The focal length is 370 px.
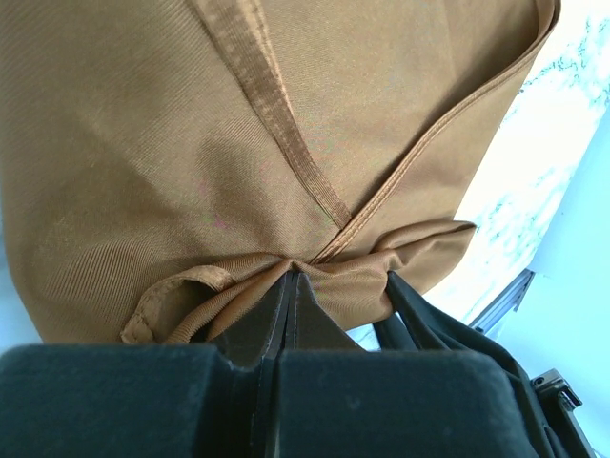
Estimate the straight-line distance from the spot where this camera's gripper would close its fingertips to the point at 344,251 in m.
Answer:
0.036

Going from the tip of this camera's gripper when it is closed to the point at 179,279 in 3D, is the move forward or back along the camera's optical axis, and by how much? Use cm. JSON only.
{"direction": "back", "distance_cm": 4.0}

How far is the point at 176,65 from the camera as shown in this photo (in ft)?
0.299

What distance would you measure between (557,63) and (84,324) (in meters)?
0.346

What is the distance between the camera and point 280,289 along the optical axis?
12.1 centimetres

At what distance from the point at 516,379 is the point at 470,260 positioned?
196mm

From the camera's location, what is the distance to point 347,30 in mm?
123

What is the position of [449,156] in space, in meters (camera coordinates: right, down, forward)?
(0.079, -0.043, 0.207)

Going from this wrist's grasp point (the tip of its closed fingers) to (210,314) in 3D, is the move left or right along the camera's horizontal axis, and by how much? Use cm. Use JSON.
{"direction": "left", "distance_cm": 2.2}

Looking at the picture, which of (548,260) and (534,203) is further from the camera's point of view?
(548,260)

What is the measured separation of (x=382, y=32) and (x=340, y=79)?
2.6 centimetres

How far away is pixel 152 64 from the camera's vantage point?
0.288ft

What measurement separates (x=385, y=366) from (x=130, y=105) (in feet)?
0.280

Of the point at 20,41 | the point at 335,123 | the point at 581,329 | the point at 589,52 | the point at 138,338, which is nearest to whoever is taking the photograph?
the point at 20,41

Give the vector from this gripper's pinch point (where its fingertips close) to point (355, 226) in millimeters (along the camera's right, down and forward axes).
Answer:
(28, -22, 21)

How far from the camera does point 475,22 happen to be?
0.174 meters

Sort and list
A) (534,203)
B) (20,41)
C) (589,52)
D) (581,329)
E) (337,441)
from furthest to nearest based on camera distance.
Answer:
(581,329), (534,203), (589,52), (20,41), (337,441)

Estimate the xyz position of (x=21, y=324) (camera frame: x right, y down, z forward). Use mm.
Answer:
(-73, 23, 94)

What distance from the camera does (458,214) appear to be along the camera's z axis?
27.7 cm

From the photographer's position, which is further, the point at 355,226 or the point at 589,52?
the point at 589,52

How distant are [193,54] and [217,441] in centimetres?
8.6

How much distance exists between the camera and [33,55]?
0.242ft

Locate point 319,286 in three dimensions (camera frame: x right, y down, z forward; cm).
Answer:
(0.5, 2.3, 16.2)

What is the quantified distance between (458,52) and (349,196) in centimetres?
8.8

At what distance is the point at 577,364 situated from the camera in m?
0.675

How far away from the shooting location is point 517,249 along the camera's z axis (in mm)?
510

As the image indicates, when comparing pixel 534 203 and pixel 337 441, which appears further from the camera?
pixel 534 203
